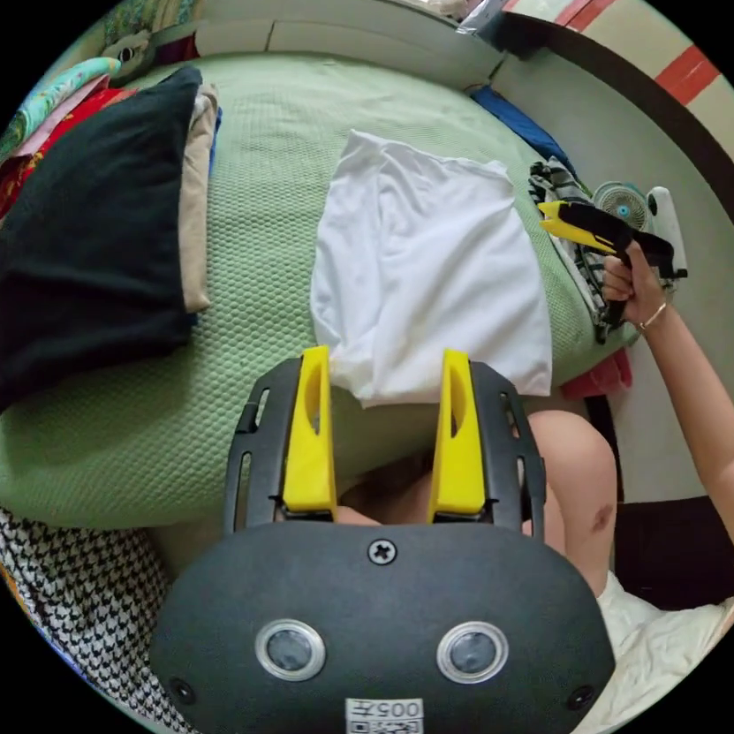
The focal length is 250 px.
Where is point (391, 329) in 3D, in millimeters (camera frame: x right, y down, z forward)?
(18, -28, 182)

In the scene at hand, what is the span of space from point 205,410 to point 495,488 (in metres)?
0.17

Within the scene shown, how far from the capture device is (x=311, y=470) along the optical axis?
0.07 meters

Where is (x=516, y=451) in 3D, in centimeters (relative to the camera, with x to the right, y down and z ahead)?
(4.9, 2.9, 7.0)

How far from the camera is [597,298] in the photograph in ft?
0.93

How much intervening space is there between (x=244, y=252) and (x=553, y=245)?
1.506 ft

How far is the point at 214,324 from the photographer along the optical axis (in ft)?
0.54

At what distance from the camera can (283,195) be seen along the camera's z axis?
20.1 centimetres

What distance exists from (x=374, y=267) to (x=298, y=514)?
0.617 feet

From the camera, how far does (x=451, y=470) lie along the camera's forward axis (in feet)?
0.22

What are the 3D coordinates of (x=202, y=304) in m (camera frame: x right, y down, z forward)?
(-0.112, -0.042, 0.145)

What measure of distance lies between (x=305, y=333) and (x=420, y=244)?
0.451ft

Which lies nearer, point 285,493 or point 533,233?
point 285,493

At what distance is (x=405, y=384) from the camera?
180 mm

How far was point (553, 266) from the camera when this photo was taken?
0.30m

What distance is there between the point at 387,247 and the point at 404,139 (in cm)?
26.7

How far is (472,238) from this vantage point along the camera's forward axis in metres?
0.23

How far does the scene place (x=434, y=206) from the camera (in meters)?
0.24

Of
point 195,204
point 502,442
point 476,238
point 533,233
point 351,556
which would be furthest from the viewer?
point 533,233

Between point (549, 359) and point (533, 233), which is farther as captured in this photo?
point (533, 233)

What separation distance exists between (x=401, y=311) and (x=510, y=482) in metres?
0.15

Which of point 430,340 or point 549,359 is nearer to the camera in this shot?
point 430,340

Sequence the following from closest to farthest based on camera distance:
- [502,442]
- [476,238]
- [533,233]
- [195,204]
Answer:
[502,442] < [195,204] < [476,238] < [533,233]
